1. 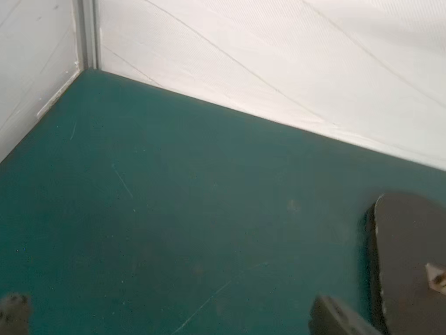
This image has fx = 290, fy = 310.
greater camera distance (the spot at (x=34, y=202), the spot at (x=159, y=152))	The spot at (x=159, y=152)
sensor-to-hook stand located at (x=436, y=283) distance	32.6 centimeters
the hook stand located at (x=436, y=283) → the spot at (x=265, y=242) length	15.8 centimeters
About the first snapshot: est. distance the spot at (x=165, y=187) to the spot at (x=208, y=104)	17.5 centimeters
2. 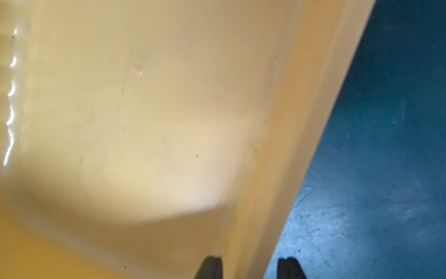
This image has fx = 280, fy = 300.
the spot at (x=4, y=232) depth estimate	17.7 centimeters
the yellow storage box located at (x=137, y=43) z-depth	14.2 centimeters
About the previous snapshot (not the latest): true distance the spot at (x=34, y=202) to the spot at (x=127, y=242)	11.0 centimeters
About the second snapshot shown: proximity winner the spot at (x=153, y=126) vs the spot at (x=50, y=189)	The spot at (x=153, y=126)
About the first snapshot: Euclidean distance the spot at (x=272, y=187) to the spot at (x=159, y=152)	14.8 centimeters
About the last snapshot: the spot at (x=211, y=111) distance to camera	14.5 centimeters
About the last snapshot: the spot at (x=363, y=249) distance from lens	15.6 centimeters
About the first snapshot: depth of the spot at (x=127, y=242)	28.7 centimeters
